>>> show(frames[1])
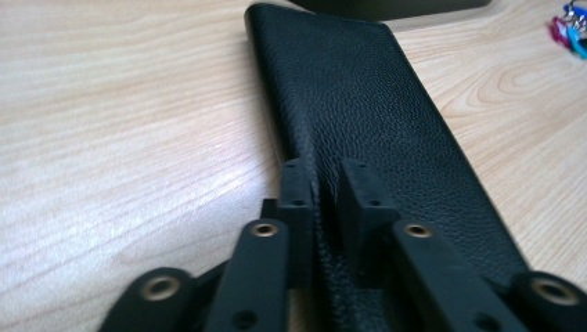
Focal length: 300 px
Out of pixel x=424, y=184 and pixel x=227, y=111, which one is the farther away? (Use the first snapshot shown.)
Pixel x=227, y=111
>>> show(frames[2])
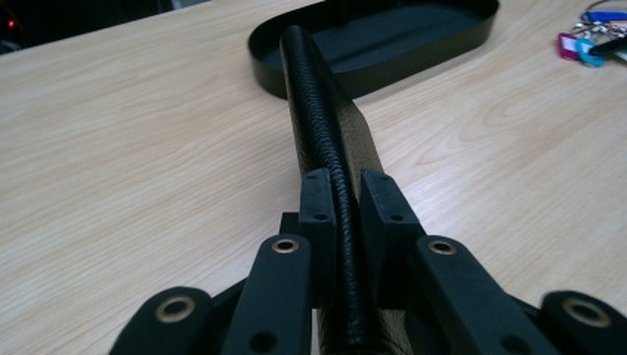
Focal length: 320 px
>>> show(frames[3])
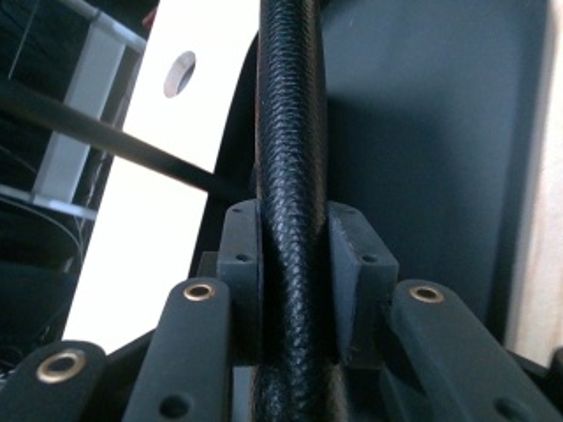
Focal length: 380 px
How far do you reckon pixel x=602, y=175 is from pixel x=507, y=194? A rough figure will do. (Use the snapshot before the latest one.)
~0.07 meters
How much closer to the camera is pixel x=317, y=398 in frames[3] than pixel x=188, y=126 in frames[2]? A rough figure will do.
0.20 meters
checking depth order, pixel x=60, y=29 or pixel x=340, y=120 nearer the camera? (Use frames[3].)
Pixel x=340, y=120
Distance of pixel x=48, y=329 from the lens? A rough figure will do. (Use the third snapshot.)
~1.44 meters
